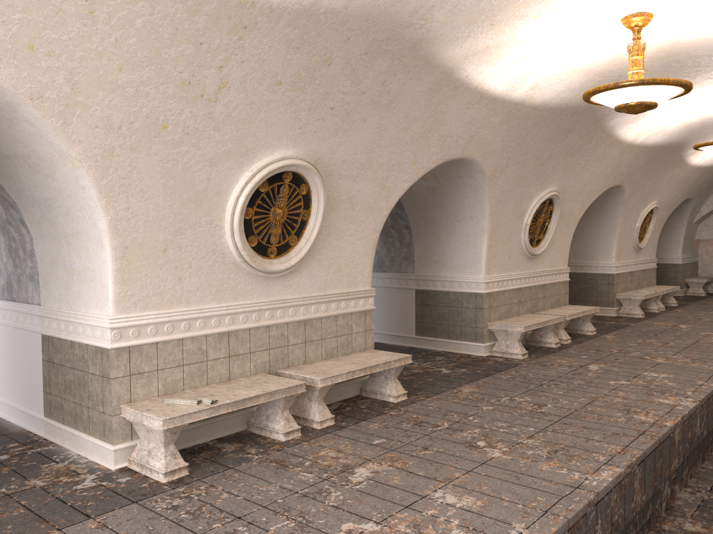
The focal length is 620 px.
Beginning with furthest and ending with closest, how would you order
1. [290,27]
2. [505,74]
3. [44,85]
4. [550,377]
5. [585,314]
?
[585,314] > [550,377] > [505,74] > [290,27] > [44,85]

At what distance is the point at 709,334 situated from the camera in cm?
1140

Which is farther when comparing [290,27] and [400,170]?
[400,170]

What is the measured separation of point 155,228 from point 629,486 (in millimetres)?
4365

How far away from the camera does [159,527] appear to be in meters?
3.93

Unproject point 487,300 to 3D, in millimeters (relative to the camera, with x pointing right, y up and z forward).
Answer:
(2028, -522, 9539)

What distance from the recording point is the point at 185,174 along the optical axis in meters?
5.10

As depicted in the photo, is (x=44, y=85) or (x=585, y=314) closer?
(x=44, y=85)

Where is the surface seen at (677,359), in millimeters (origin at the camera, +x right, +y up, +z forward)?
(4722, -1366, 9074)

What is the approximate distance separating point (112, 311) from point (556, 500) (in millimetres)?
3622

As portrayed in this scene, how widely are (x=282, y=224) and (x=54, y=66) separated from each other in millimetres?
2598

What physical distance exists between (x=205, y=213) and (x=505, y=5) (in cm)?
326

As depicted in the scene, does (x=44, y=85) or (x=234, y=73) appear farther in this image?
(x=234, y=73)

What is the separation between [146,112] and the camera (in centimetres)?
457

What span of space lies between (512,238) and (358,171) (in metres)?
4.20

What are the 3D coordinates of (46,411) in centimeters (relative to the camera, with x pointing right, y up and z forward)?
(-288, -134, 573)

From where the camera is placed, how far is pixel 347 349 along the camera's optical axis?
706 cm

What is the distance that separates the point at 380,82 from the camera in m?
5.90

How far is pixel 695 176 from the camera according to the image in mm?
15667

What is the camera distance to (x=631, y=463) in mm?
4991

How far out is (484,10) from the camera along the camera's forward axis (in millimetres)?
5531

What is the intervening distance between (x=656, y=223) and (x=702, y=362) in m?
7.99

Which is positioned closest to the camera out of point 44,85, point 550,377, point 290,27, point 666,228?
point 44,85
